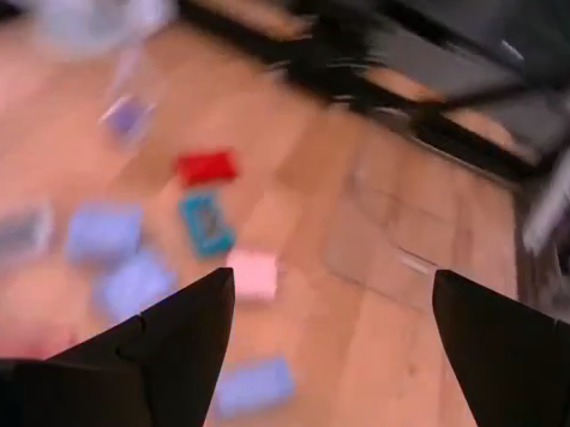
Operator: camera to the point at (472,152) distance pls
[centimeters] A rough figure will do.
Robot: 58 centimeters
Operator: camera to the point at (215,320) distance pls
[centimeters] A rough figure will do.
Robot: 9 centimeters
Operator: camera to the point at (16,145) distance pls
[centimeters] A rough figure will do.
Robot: 39 centimeters
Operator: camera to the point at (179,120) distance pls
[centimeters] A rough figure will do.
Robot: 48 centimeters
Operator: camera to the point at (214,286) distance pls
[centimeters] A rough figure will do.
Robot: 9 centimeters
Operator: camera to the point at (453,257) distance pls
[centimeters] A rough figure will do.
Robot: 46 centimeters
